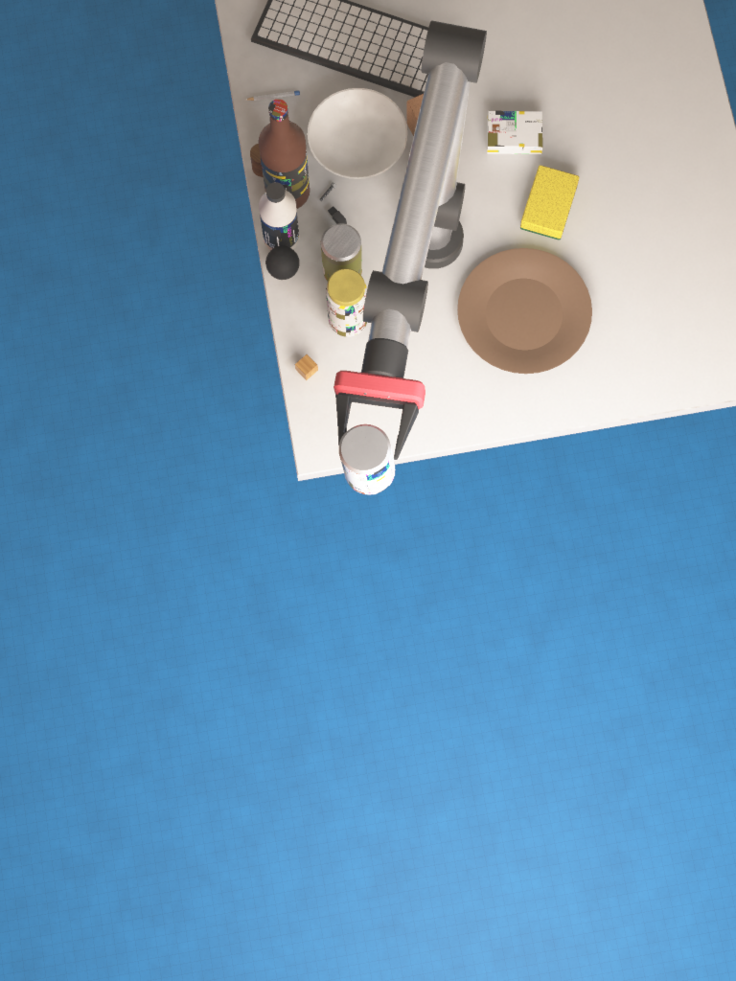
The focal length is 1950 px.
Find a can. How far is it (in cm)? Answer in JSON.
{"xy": [367, 459], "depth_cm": 272.7}
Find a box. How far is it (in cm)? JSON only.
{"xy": [515, 132], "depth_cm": 330.9}
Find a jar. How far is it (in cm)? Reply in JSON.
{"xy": [346, 302], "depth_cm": 309.7}
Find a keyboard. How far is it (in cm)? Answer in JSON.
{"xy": [347, 40], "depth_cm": 337.8}
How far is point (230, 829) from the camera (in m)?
3.82
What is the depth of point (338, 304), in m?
3.11
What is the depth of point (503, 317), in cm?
324.2
